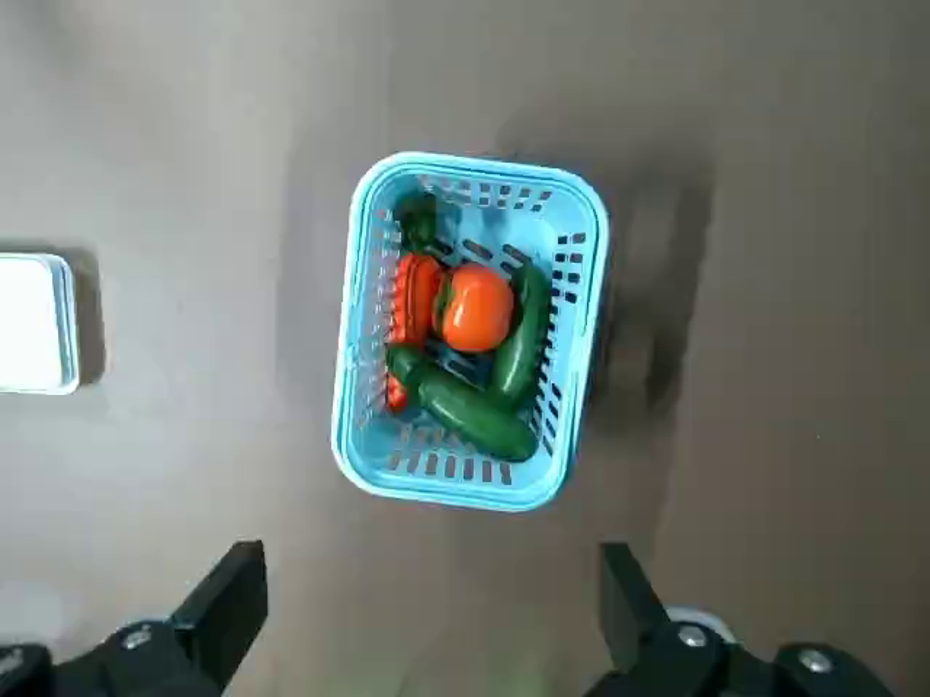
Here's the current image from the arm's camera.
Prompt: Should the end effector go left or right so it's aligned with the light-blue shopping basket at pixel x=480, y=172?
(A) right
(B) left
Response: A

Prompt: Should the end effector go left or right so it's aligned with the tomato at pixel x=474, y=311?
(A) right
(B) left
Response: A

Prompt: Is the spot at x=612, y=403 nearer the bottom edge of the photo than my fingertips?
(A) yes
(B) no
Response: B

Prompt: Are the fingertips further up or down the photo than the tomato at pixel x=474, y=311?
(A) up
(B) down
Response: B

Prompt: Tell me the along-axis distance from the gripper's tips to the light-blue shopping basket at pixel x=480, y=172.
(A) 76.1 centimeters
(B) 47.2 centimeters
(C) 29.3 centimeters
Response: C

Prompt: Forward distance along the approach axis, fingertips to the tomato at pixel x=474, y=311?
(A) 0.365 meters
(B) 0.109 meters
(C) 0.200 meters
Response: A

